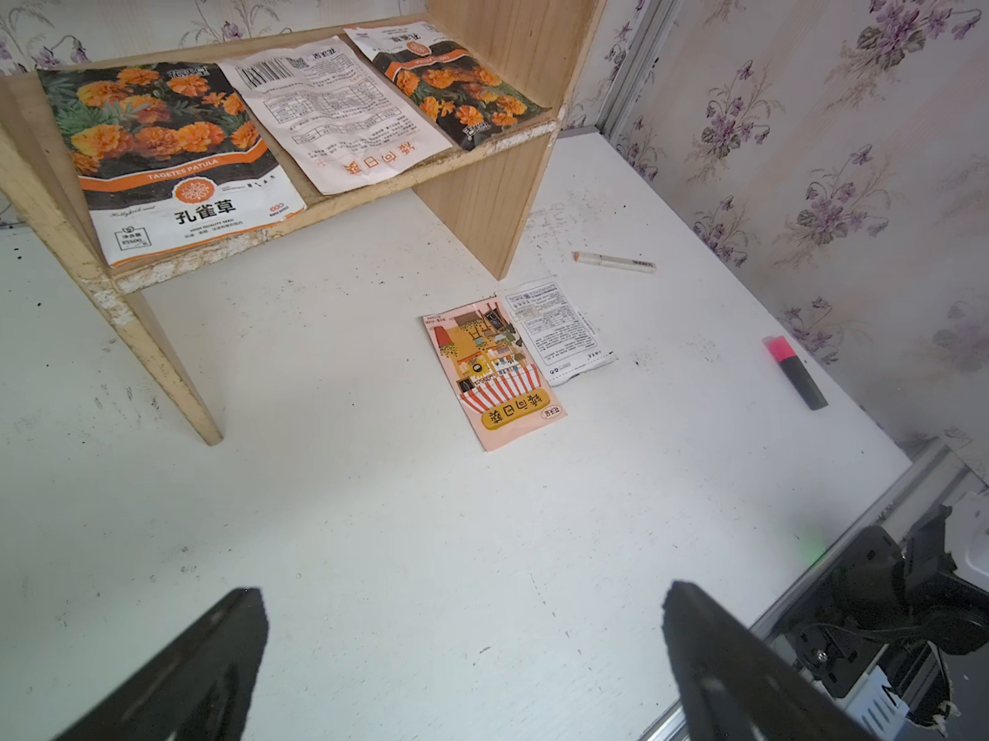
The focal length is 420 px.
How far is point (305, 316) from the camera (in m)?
0.489
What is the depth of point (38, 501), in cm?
35.1
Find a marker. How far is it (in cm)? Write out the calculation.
Location: (620, 262)
Opposite edges: (573, 256), (656, 268)
Span in the image = sqrt((656 - 573)**2 + (268 - 256)**2) = 84 px
True span ~ 13.4 cm
Depth = focal length * true span / span in the image = 420 * 13.4 / 84 = 67.0 cm
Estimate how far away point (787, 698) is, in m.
0.064
